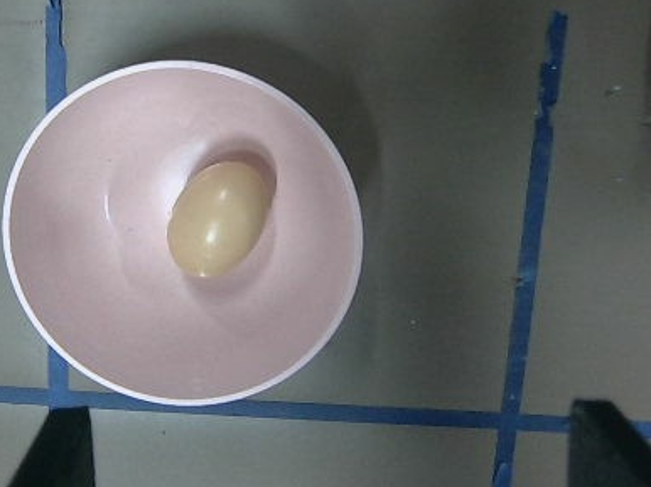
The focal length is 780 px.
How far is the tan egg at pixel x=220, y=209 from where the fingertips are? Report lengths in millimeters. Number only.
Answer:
203
